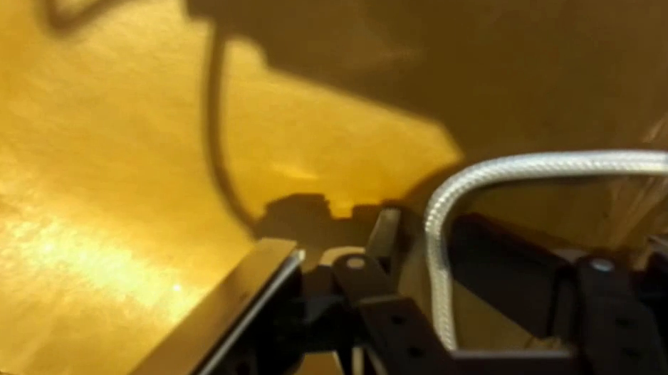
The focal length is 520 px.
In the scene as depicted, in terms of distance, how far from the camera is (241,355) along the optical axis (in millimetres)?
99

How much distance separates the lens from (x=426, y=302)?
164 mm

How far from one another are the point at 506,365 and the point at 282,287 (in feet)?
0.161

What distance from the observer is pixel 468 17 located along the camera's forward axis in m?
0.138

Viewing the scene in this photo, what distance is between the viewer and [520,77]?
0.141 m

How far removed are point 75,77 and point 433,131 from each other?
10.8 cm

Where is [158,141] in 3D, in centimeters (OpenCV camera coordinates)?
(-5.3, -1.4, 16.0)

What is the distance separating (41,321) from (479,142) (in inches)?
5.73

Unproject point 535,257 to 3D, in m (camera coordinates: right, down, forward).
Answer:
(0.049, 0.017, 0.125)

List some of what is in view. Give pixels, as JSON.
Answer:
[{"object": "thin cord", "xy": [587, 164]}]

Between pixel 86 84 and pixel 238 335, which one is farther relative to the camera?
pixel 86 84

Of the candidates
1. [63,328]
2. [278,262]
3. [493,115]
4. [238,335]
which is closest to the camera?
[238,335]

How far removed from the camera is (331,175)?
0.156 meters

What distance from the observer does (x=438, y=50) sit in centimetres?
14.2

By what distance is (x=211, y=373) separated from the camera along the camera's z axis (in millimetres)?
90

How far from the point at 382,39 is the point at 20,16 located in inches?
4.19

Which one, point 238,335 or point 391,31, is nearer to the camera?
point 238,335

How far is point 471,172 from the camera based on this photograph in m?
0.148
